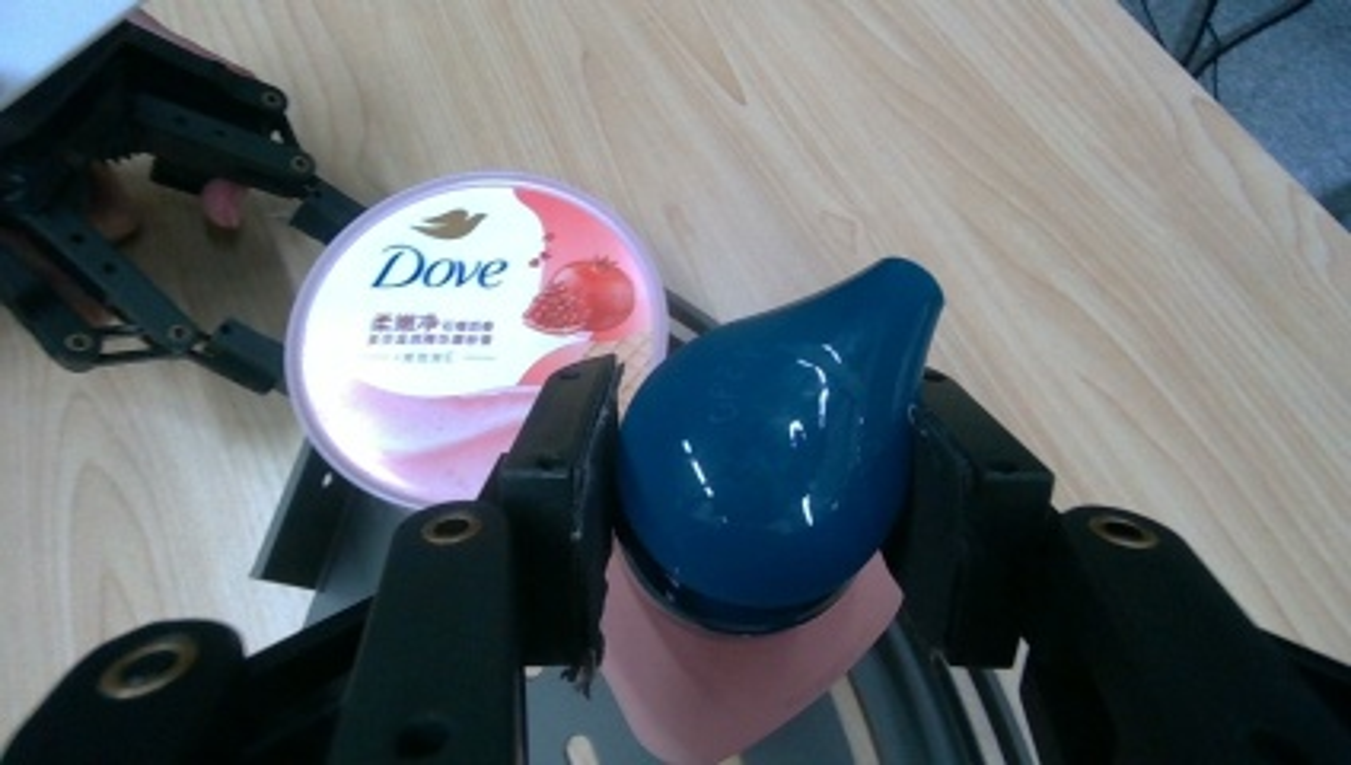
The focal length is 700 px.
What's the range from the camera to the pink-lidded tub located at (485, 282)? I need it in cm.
18.1 centimeters
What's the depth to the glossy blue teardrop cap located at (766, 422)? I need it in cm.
8.7 centimeters
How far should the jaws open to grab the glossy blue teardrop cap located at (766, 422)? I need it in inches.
1.5 inches
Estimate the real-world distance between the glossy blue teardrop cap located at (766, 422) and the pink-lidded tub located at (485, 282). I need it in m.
0.116 meters
